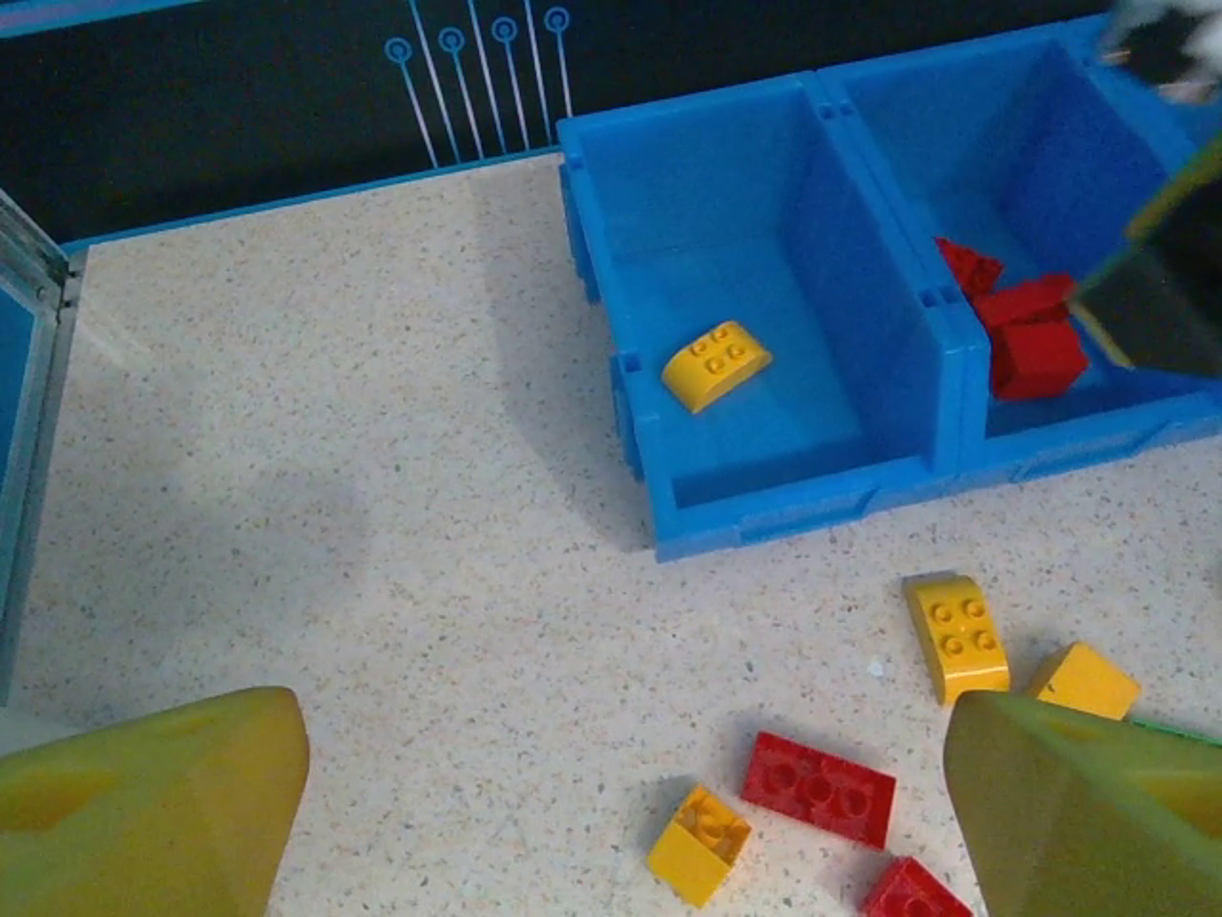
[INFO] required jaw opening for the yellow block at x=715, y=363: 34 mm
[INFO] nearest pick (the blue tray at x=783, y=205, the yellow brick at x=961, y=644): The yellow brick
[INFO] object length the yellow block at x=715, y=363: 58 mm
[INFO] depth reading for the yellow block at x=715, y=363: 441 mm
